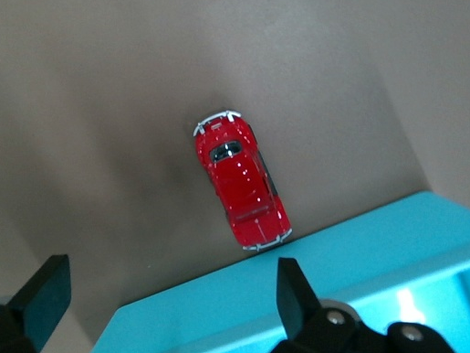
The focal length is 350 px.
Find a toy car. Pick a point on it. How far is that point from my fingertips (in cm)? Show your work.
Where the fingertips would meet: at (177, 266), depth ≈ 16.4 cm
Toy car: at (227, 149), depth ≈ 25.6 cm
Forward = object depth - fingertip depth = 25.6 - 16.4 = 9.2 cm
Right of the fingertips ≈ 3.1 cm
Down from the fingertips ≈ -5.1 cm
Distance = √(forward² + right² + down²) = √(9.2² + 3.1² + (-5.1)²) = 11.0 cm
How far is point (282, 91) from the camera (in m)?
0.275
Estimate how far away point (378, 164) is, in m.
0.281
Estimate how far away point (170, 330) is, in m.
0.251
